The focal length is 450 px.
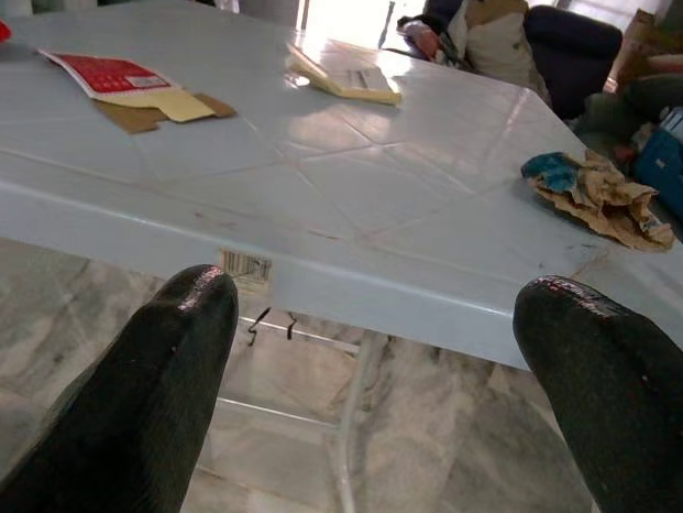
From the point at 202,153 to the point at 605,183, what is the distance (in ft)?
1.156

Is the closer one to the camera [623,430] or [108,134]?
[623,430]

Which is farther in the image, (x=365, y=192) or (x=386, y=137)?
(x=386, y=137)

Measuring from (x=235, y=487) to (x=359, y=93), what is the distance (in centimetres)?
75.6

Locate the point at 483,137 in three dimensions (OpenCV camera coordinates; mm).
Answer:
(180, -152, 566)

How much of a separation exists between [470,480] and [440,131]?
0.796 metres

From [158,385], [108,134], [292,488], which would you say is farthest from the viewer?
[292,488]

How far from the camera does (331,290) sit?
274mm

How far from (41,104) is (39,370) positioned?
828 mm

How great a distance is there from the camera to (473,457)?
1029mm

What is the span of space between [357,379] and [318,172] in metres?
0.531

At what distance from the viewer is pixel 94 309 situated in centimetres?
113.7

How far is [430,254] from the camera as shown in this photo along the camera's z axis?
0.307 meters

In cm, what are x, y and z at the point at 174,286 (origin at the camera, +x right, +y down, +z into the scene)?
(-3.2, 0.6, 8.6)

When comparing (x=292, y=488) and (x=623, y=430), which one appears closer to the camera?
(x=623, y=430)

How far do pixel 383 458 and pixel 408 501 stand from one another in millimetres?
97

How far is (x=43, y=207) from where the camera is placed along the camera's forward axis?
0.277 m

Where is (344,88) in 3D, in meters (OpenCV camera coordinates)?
(0.004, -0.209, 0.556)

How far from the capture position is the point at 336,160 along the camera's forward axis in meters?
0.398

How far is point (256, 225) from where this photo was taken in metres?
0.291

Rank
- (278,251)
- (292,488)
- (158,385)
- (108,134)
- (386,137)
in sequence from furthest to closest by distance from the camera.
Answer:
(292,488), (386,137), (108,134), (278,251), (158,385)

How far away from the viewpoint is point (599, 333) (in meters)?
0.075

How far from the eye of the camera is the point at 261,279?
276 mm
